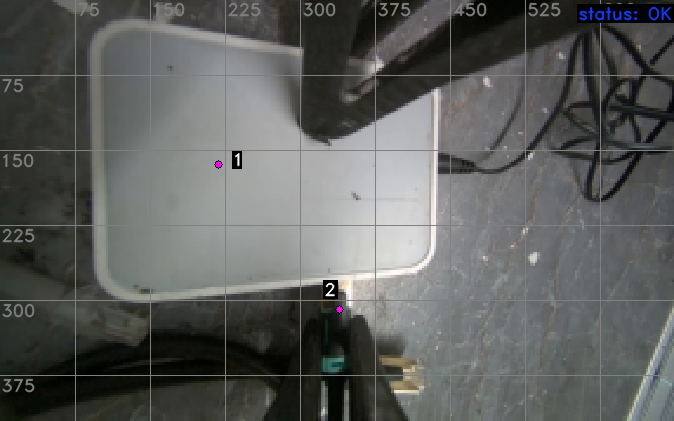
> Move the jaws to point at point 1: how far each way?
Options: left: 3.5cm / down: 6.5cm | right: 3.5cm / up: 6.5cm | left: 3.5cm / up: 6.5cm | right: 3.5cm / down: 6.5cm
left: 3.5cm / up: 6.5cm
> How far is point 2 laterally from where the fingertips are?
Right: 0.2cm.
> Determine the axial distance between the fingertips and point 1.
0.7cm.
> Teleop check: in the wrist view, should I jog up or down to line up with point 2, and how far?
Up: 1.5cm.
